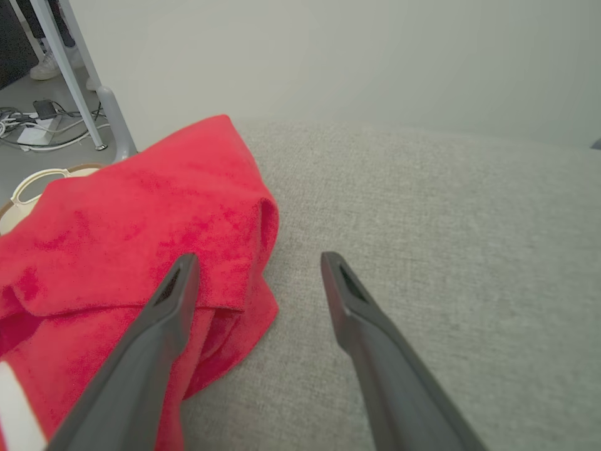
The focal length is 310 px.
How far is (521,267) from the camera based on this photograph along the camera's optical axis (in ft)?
0.498

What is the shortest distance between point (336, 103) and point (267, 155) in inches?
15.61

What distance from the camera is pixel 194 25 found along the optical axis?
0.543 meters

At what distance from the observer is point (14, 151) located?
995 millimetres

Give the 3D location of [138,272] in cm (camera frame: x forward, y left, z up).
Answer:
(10.0, 5.6, -1.6)

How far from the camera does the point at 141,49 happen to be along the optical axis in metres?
0.592

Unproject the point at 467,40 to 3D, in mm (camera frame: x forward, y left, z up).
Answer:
(477, -243, 271)

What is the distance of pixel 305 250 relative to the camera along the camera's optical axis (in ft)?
0.527

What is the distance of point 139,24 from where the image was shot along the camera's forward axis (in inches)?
22.03

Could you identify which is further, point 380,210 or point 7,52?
point 7,52

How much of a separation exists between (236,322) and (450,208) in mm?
138

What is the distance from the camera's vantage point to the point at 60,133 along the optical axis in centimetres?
105.6

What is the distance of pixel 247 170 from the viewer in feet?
0.455

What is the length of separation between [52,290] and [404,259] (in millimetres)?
148

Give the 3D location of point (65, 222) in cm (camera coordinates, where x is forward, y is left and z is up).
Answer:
(10.7, 8.8, 0.2)

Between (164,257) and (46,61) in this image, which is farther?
(46,61)

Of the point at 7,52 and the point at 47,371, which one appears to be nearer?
the point at 47,371

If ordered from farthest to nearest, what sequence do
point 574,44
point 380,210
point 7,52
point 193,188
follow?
point 7,52 > point 574,44 > point 380,210 > point 193,188

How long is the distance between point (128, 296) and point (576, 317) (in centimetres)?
17.4

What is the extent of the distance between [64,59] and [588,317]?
108.2cm

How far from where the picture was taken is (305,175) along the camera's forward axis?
0.214 metres

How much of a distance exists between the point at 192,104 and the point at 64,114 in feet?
2.931

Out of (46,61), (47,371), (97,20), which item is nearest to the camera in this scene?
(47,371)
